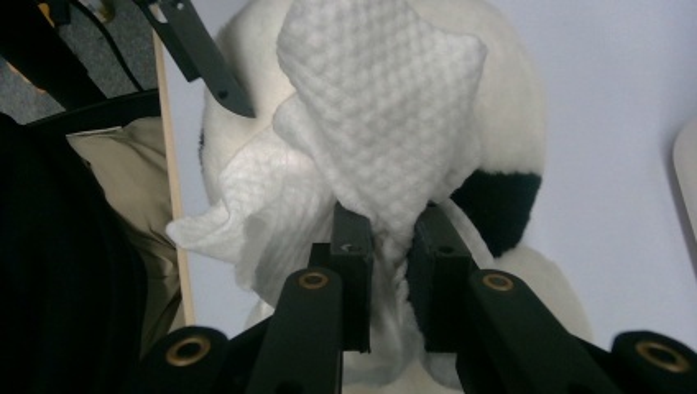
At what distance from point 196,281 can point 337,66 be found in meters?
0.185

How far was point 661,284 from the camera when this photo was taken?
215 millimetres

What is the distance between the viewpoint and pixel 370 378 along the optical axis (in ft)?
0.300

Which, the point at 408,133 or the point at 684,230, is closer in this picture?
the point at 408,133

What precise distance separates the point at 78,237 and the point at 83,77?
0.287 m

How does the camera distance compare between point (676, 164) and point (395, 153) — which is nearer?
point (395, 153)

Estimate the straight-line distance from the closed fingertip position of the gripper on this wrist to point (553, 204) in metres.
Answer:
0.168

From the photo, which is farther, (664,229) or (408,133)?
(664,229)

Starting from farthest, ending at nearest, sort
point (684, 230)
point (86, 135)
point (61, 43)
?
point (61, 43), point (86, 135), point (684, 230)

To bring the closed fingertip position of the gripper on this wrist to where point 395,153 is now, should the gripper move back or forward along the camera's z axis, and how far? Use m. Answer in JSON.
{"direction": "back", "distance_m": 0.024}

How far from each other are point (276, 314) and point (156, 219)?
31.2 cm

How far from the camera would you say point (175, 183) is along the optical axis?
0.237m

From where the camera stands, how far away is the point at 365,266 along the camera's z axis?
0.076 metres

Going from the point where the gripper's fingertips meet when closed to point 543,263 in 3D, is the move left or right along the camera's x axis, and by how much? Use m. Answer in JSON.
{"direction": "right", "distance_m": 0.110}

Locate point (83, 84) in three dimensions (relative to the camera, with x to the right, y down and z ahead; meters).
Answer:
(-0.347, -0.147, 0.463)

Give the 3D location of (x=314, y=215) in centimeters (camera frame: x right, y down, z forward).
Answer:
(-0.9, 0.5, 10.0)

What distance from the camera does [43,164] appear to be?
11.41 inches

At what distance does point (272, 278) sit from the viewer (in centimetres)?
10.3

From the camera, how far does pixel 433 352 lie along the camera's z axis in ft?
0.257

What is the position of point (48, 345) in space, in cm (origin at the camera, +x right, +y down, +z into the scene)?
(-21.8, 10.8, 25.8)

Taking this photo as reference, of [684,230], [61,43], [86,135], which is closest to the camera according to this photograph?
[684,230]

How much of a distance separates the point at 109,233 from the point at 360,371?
0.298 meters

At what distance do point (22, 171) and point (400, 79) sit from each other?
328 mm

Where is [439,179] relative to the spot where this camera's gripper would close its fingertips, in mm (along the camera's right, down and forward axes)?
(15, -11, -18)

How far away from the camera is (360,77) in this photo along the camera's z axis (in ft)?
0.274

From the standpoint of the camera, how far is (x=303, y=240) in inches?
3.98

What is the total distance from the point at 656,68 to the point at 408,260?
0.270 metres
